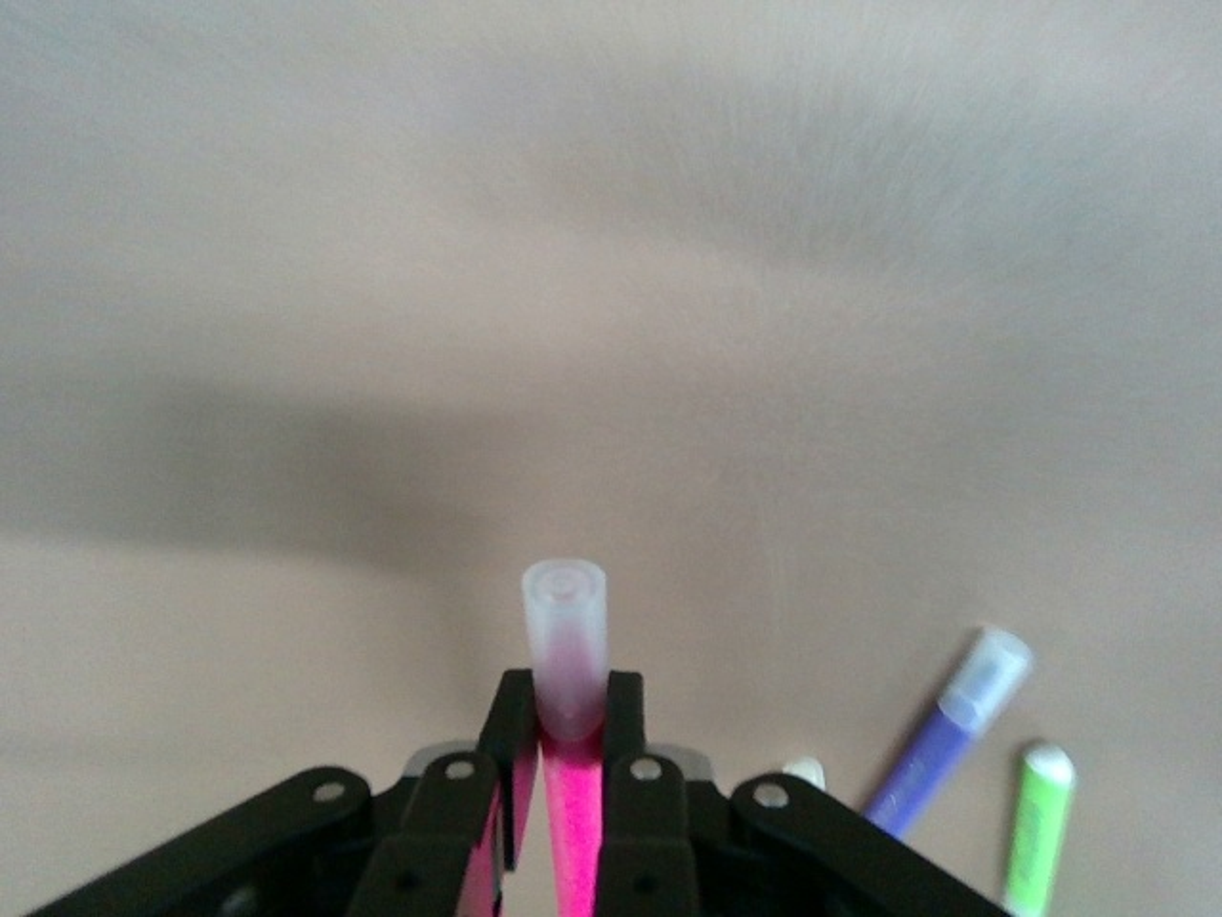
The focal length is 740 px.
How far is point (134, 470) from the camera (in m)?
0.19
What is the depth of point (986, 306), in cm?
19.2
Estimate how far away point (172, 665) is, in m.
0.23
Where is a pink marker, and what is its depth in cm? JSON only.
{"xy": [562, 591], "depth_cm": 14.3}
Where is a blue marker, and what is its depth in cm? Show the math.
Pixel: (995, 667)
Opposite edges: (927, 718), (968, 746)
Span in the image = √((968 − 927)² + (746 − 718)²) = 50 px
Actual span ≈ 1.6 cm
Distance from the camera = focal length × actual span / span in the image = 740 × 1.6 / 50 = 23.7 cm
